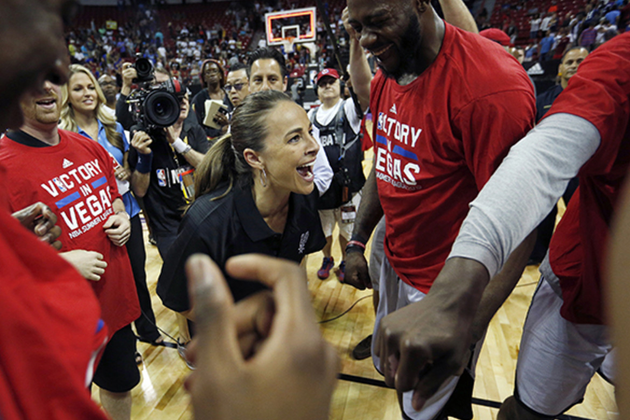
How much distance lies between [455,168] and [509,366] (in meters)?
1.78

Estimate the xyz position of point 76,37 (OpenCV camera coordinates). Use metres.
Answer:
(-13.07, -9.41, 18.67)

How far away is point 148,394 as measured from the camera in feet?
7.34

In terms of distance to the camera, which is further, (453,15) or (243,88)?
(243,88)

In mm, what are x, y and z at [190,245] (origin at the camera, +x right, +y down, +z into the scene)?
(-531, 153, 1456)

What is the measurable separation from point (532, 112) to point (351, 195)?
2.01m

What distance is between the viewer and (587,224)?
110cm

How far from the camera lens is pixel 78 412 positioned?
438mm

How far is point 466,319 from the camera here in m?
0.60

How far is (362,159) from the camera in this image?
3.17 m

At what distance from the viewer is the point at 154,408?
2.13 m

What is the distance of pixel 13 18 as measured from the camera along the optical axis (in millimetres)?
415

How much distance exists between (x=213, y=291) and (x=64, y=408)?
11.4 inches

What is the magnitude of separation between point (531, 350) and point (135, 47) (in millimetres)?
22908

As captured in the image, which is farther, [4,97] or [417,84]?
[417,84]

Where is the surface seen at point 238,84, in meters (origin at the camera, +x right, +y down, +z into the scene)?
(-0.79, -1.30, 3.52)

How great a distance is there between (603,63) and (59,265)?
4.18 ft

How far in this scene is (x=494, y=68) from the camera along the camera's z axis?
1.14 m

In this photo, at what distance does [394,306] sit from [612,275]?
5.09 ft

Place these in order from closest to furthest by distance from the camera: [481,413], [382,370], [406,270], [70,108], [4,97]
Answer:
[4,97] < [382,370] < [406,270] < [481,413] < [70,108]

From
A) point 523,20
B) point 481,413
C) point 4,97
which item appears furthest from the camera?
point 523,20

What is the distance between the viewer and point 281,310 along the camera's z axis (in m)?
0.35

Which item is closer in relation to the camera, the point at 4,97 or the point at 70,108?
the point at 4,97
